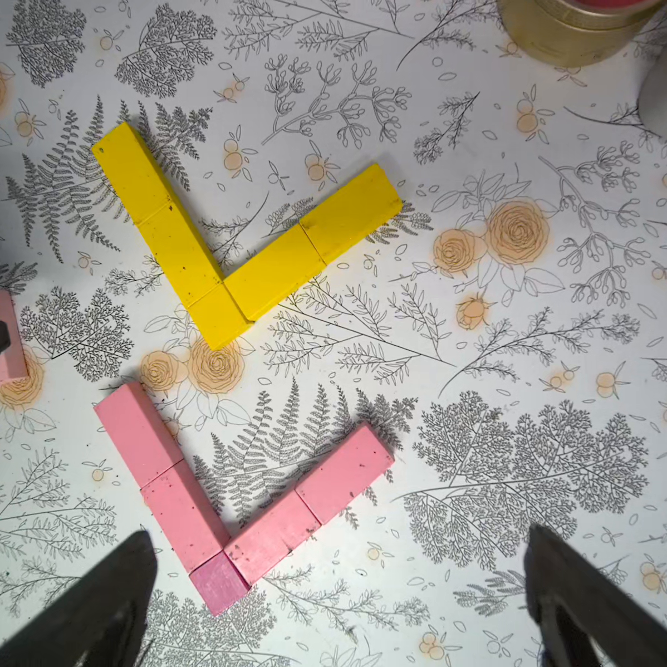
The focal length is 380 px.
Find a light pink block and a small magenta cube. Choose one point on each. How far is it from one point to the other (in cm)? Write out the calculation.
Light pink block: pixel (140, 435), depth ≈ 25.1 cm
Small magenta cube: pixel (217, 580), depth ≈ 24.7 cm
Offset in the image plane ≈ 10.3 cm
Depth offset = 25.1 − 24.7 = 0.4 cm
Distance = √(offset in the image plane² + depth offset²) = √(10.3² + 0.4²) = 10.3 cm
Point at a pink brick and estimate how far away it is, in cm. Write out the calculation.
Location: (362, 457)
Edges: (308, 507), (380, 441)
Size in pixels = √((380 − 308)² + (507 − 441)²) = 98 px
True size ≈ 6.1 cm
Depth = focal length × true size / size in pixels = 380 × 6.1 / 98 = 23.7 cm
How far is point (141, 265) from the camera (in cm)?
26.8
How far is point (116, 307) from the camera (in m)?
0.269
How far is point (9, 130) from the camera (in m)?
0.276
